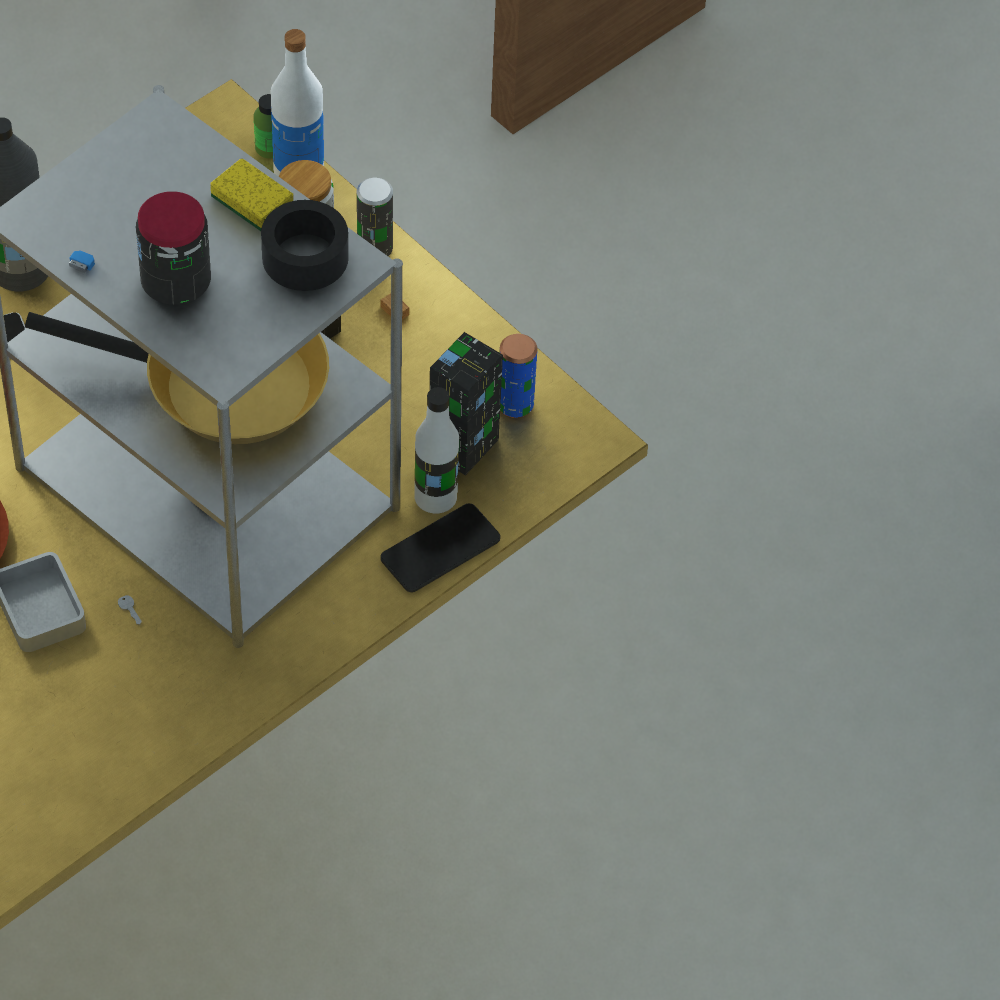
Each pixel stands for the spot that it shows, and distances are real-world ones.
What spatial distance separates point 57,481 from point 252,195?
24.41 inches

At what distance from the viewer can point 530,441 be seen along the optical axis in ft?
15.15

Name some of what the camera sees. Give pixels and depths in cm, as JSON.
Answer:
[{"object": "bottle", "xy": [296, 108], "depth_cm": 471.8}]

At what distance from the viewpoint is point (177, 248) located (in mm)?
3970

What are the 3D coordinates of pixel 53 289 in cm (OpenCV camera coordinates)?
(-65.3, -30.8, 475.1)

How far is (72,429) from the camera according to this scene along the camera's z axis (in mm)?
4588

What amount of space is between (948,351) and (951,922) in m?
1.17

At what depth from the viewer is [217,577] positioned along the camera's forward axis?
14.598ft

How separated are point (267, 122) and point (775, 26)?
5.802 feet

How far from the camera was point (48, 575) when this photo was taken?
4.46 meters

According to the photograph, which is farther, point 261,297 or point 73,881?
point 73,881

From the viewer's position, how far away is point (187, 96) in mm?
6186

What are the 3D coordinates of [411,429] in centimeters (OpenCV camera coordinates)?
(-12.6, -10.0, 462.3)

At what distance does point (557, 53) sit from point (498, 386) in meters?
1.71

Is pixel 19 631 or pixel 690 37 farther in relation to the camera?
pixel 690 37

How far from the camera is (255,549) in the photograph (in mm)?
4478

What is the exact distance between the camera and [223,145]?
4214 millimetres

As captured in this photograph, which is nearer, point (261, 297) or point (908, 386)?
point (261, 297)
